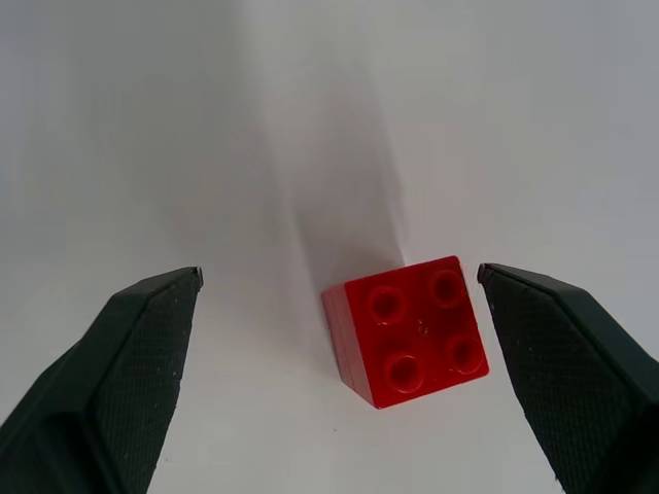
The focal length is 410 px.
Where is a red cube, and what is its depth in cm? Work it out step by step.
Pixel: (411, 328)
Opposite edges: (387, 272), (421, 396)
Size in pixels = sqrt((421 - 387)^2 + (396 - 272)^2) = 129 px
True size ≈ 3.1 cm
Distance = focal length * true size / size in pixels = 410 * 3.1 / 129 = 9.9 cm
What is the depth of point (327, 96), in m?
0.143
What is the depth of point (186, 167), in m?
0.128
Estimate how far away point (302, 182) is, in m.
0.135
